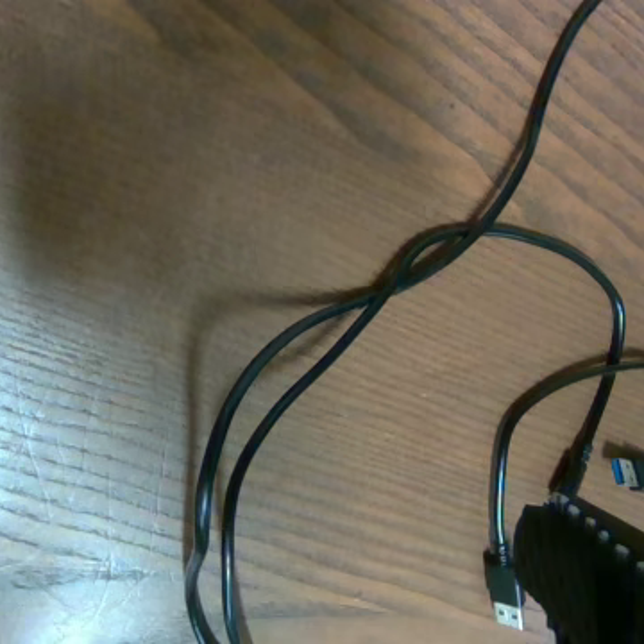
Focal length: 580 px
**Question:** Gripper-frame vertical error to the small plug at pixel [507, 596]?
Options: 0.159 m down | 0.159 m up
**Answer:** 0.159 m down

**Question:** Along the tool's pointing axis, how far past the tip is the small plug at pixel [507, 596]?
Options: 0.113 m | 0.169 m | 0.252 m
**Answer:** 0.113 m

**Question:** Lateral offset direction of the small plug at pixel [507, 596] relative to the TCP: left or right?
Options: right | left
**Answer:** right

